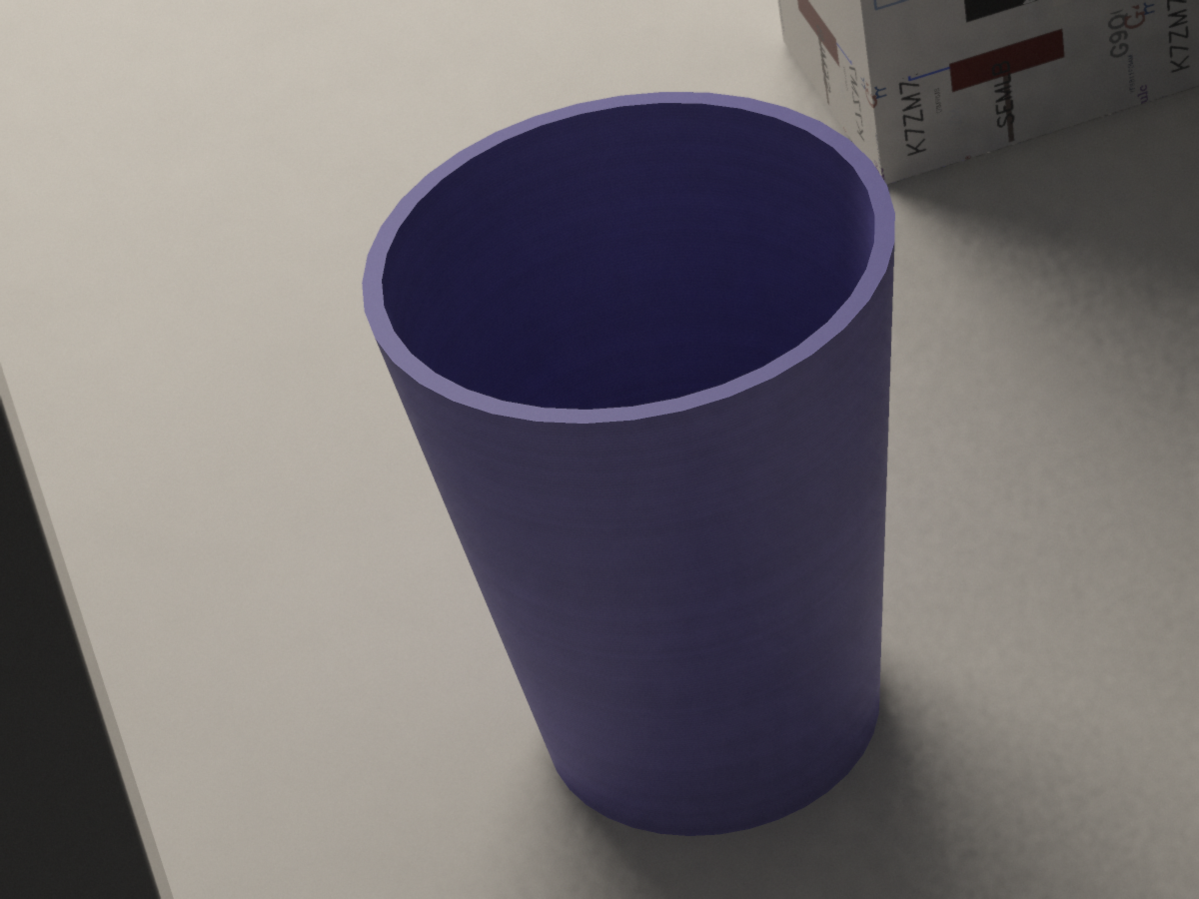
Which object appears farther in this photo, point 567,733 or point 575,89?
point 575,89

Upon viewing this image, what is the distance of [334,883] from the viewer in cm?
55.6

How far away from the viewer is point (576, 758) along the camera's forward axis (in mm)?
550

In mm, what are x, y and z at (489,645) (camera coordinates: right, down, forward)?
(-19, 34, 593)

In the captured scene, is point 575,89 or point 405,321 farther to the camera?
point 575,89

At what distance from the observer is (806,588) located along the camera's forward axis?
51.7 cm

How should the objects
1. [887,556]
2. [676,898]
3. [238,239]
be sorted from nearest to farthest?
[676,898] → [887,556] → [238,239]

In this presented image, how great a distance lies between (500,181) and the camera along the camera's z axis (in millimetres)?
538

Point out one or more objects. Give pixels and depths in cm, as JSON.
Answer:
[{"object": "cup", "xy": [688, 514], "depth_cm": 49.5}]

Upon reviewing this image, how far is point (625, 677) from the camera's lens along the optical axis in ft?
1.717

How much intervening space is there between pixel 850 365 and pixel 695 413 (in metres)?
0.028

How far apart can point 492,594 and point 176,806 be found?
0.080 meters

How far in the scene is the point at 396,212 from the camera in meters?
0.526

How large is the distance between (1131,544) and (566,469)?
13.8 centimetres

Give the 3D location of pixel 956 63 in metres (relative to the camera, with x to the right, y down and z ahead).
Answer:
(0.069, -0.075, 0.663)

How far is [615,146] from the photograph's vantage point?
21.33 inches

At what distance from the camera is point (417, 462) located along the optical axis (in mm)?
633

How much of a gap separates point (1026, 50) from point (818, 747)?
18.0cm
